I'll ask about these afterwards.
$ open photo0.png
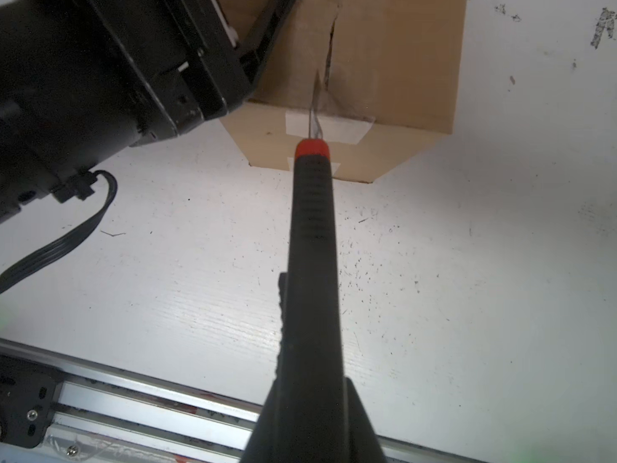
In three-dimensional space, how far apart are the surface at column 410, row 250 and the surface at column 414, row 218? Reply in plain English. The direct distance between the surface at column 410, row 250 and the surface at column 414, row 218 works out to 3 centimeters.
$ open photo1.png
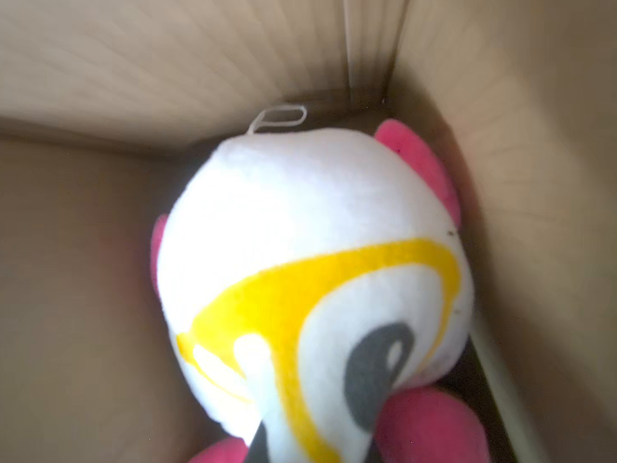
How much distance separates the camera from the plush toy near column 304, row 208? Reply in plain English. The plush toy near column 304, row 208 has a depth from the camera of 7 centimeters.
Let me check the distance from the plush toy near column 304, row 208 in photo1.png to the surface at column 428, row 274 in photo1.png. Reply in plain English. The real-world distance between the plush toy near column 304, row 208 in photo1.png and the surface at column 428, row 274 in photo1.png is approximately 3 centimeters.
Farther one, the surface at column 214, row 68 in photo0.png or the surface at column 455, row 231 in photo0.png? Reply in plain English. Measured from the camera, the farther of the surface at column 214, row 68 in photo0.png and the surface at column 455, row 231 in photo0.png is the surface at column 455, row 231 in photo0.png.
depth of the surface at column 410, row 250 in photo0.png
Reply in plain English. By my estimate, the surface at column 410, row 250 in photo0.png is 31 centimeters from the camera.
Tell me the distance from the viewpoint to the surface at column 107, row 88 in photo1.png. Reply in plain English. The estimated depth of the surface at column 107, row 88 in photo1.png from the camera is 8 centimeters.
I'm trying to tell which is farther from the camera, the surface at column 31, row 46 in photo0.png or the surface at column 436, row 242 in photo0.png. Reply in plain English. Of the two, the surface at column 31, row 46 in photo0.png and the surface at column 436, row 242 in photo0.png, the farther is the surface at column 436, row 242 in photo0.png.
